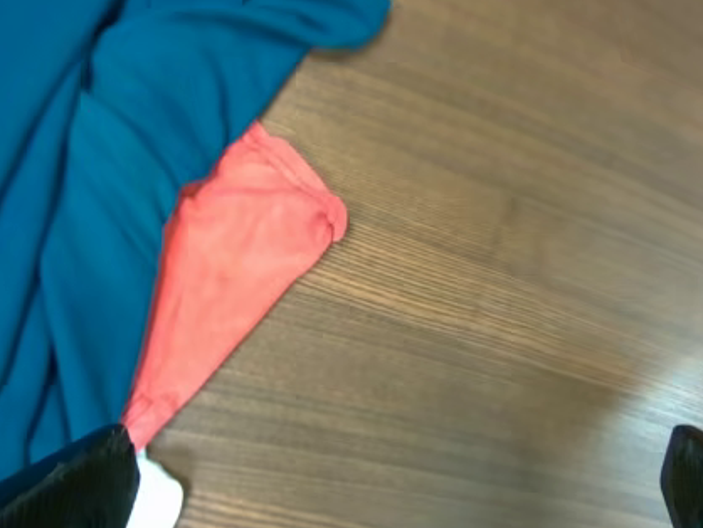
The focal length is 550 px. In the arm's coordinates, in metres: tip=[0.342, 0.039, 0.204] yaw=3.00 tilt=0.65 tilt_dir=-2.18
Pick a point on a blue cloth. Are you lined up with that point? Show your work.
Blue cloth: pixel (73, 71)
Going straight down, the gripper lands at: (272, 363)
Error right in the picture ≈ -0.099 m
Error up in the picture ≈ 0.134 m
Picture right, in the arm's axes = (cos(yaw), sin(yaw)) = (cos(3.00), sin(3.00)) = (-0.990, 0.141)
Picture up, in the arm's axes = (-sin(yaw), cos(yaw)) = (-0.141, -0.990)
Move = error right × picture right + error up × picture up = -0.099 × (-0.990, 0.141) + 0.134 × (-0.141, -0.990) = (0.079, -0.147) m
Target = tip + move = (0.342, 0.039) + (0.079, -0.147) = (0.421, -0.108) m
Distance to move = √(0.079² + (-0.147)²) = 0.167 m
Lined up (within 0.02 m)? 0.167 ≥ 0.02, so no
